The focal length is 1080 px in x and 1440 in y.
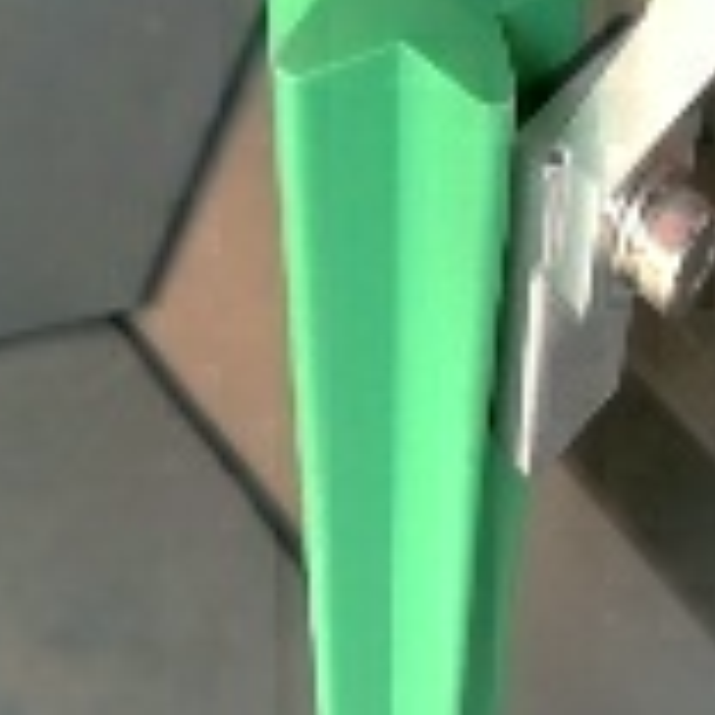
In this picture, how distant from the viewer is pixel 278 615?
0.47 m

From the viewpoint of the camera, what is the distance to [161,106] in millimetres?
483

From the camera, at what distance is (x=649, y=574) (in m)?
0.40

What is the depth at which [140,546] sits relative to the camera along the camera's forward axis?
48.4cm

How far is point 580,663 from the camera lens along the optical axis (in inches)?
16.55

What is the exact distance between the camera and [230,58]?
47.8 cm

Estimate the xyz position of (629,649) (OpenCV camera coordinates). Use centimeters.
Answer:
(10.7, 8.6, 40.9)

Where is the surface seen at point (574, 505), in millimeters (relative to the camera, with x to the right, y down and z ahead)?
(86, 44, 418)

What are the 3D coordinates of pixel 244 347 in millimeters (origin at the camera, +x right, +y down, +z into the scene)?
(-51, -2, 496)

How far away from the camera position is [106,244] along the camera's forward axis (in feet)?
1.66

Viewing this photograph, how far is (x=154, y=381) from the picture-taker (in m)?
0.52

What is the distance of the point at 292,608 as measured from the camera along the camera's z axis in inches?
18.61
